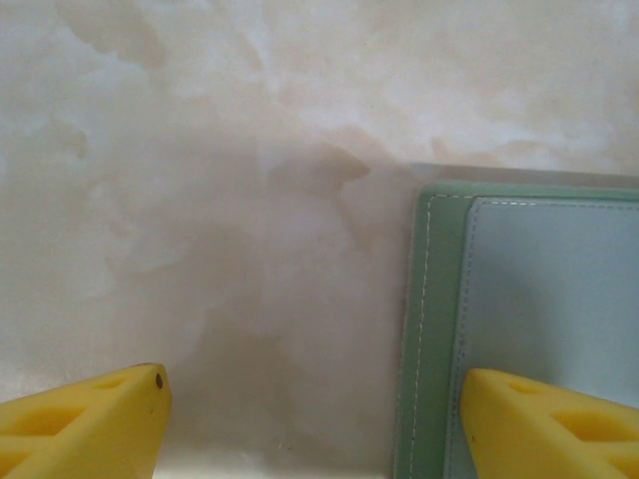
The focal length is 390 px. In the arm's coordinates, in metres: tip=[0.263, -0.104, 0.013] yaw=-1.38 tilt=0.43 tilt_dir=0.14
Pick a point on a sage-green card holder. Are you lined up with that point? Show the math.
Sage-green card holder: pixel (544, 299)
Where the gripper would land: (315, 379)
Error right in the image ≈ 0.052 m
Error up in the image ≈ 0.022 m
Image right, in the arm's axes = (cos(yaw), sin(yaw)) = (cos(-1.38), sin(-1.38)) = (0.190, -0.982)
Image up, in the arm's axes = (-sin(yaw), cos(yaw)) = (0.982, 0.190)
Move = error right * image right + error up * image up = 0.052 * (0.190, -0.982) + 0.022 * (0.982, 0.190) = (0.031, -0.047) m
Goal = tip + move = (0.263, -0.104) + (0.031, -0.047) = (0.294, -0.151) m
Length of the move = sqrt(0.031^2 + (-0.047)^2) = 0.056 m
Lined up (within 0.02 m)? 0.056 >= 0.02, so no
